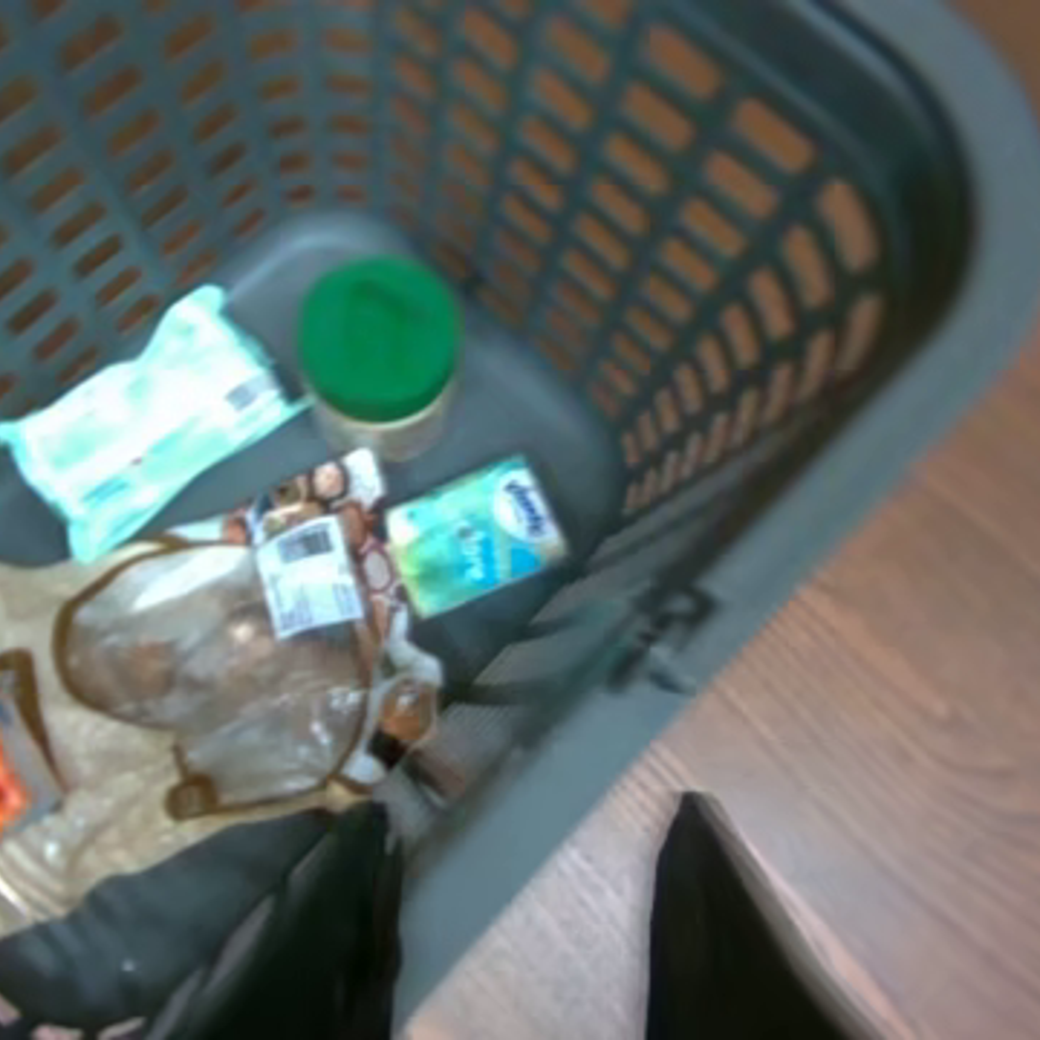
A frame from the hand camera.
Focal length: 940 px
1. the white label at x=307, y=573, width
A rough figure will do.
approximately 4 cm
